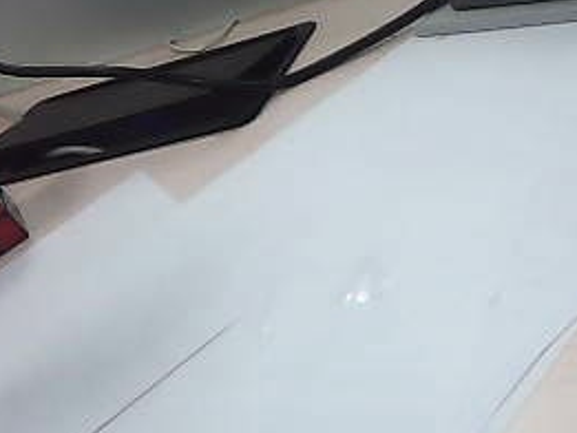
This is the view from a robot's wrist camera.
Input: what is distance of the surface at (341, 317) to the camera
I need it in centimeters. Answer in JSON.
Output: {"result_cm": 39.7}
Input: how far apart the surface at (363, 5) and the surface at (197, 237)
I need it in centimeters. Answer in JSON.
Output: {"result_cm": 21.9}
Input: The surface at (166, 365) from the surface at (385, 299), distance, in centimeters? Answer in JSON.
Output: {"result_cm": 10.4}
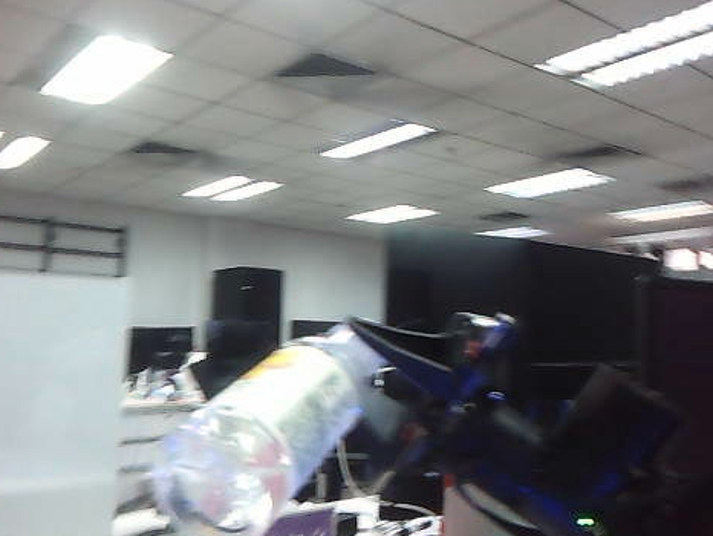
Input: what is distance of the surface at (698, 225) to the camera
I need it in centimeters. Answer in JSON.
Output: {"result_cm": 670.7}
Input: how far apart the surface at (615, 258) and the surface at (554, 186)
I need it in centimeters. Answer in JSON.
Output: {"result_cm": 466.6}
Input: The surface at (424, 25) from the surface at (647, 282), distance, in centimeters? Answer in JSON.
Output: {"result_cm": 240.4}
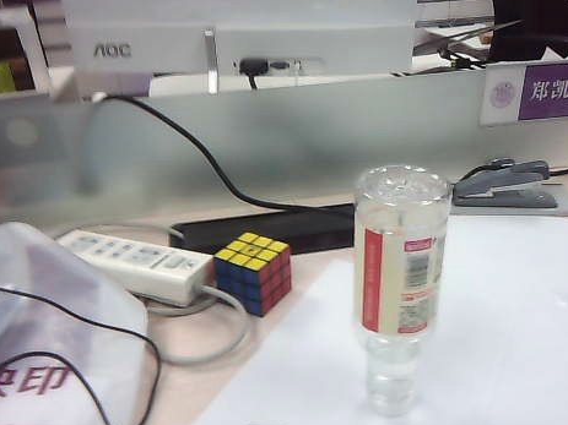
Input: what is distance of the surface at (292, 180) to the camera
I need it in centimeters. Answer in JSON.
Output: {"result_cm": 79.4}
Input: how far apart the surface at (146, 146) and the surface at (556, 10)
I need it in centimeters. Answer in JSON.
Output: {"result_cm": 193.6}
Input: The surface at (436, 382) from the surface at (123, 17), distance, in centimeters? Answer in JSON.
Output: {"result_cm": 69.9}
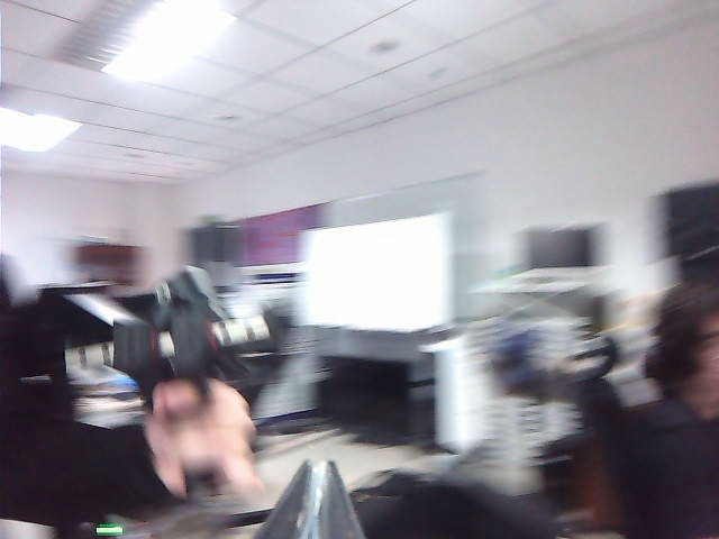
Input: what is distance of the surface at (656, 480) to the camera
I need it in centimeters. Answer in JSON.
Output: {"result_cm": 120.2}
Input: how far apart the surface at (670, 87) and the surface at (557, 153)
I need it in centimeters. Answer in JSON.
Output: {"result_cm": 72.2}
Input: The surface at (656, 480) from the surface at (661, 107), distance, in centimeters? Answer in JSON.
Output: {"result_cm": 257.8}
